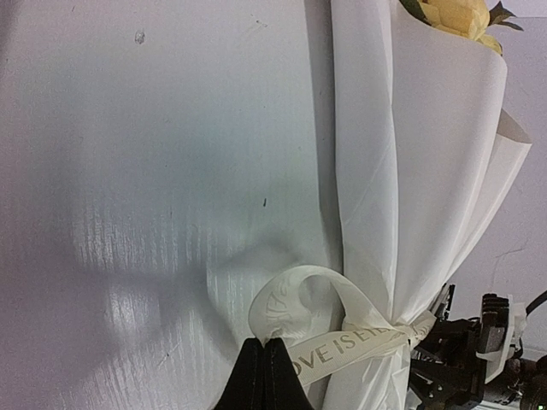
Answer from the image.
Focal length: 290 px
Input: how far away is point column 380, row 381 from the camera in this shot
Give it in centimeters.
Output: Roughly 17.1 centimeters from the viewpoint.
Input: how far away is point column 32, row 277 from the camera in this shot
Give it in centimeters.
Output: Roughly 6.4 centimeters from the viewpoint.
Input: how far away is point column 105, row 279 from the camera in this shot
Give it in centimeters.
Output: Roughly 8.2 centimeters from the viewpoint.
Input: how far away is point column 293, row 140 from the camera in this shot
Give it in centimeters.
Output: Roughly 14.5 centimeters from the viewpoint.
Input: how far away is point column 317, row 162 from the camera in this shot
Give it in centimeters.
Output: Roughly 16.3 centimeters from the viewpoint.
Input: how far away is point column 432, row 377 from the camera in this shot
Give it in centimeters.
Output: Roughly 20.9 centimeters from the viewpoint.
